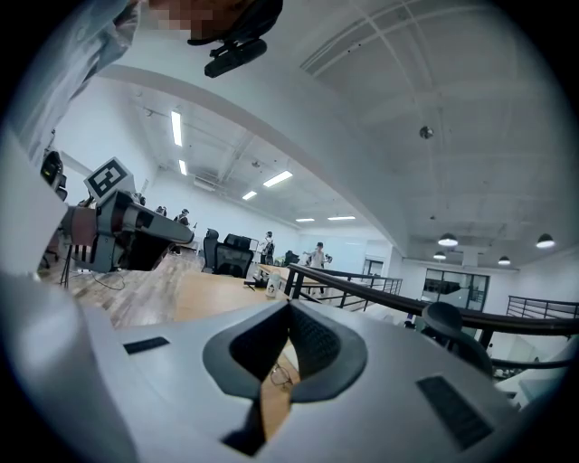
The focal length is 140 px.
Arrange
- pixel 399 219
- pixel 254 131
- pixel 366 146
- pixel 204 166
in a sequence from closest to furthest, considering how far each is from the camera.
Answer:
pixel 254 131 → pixel 366 146 → pixel 399 219 → pixel 204 166

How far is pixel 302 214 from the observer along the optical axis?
20.008ft

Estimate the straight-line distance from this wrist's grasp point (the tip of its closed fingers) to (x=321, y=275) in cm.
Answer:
103.4

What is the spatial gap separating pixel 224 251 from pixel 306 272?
1060 millimetres

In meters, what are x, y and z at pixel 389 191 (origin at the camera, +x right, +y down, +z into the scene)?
(2.437, -1.028, 2.909)

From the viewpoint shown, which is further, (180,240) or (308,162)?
(308,162)

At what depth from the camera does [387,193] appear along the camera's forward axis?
283.2 cm

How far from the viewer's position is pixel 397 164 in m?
2.51

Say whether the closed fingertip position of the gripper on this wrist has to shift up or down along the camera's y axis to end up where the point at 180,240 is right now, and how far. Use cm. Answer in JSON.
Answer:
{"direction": "up", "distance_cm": 4.0}

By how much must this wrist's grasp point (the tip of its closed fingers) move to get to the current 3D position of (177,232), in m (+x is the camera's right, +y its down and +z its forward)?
(-0.161, -0.052, 0.058)

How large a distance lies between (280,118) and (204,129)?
2814mm

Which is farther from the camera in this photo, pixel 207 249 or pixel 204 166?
pixel 204 166

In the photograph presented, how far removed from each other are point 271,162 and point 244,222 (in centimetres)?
284.8

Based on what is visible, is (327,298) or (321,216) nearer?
(327,298)

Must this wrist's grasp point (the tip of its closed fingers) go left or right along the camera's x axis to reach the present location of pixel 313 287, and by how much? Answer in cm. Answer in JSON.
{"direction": "right", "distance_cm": 27.0}

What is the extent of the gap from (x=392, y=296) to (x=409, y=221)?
5.43 m

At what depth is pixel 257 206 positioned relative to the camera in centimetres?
563.7

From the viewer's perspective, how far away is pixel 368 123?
6.110 ft

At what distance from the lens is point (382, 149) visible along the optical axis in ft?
7.57

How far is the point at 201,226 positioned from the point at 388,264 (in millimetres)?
7198

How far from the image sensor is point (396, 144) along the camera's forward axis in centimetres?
203.6

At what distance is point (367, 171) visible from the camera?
2148mm

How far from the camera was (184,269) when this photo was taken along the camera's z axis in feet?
9.10

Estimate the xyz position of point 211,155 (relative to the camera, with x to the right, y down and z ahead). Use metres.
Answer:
(-2.549, -2.395, 3.560)

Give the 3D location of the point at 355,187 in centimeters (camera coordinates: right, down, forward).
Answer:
(97.7, -68.5, 191.8)

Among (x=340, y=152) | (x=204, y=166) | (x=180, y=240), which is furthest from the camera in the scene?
(x=204, y=166)

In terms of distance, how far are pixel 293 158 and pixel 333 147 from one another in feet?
1.97
